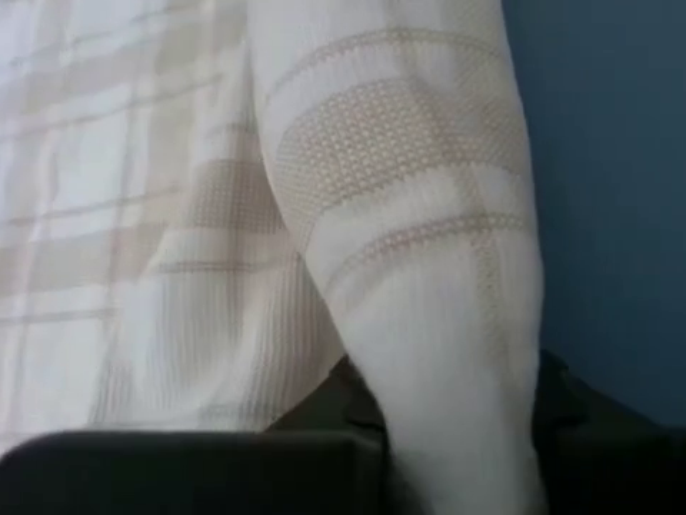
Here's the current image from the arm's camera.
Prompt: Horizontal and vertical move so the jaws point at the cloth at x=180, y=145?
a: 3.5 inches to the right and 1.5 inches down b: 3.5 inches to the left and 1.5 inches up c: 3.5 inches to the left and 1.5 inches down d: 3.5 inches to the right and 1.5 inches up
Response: b

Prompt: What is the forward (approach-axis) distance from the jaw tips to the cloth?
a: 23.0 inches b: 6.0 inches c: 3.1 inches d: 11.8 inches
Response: c

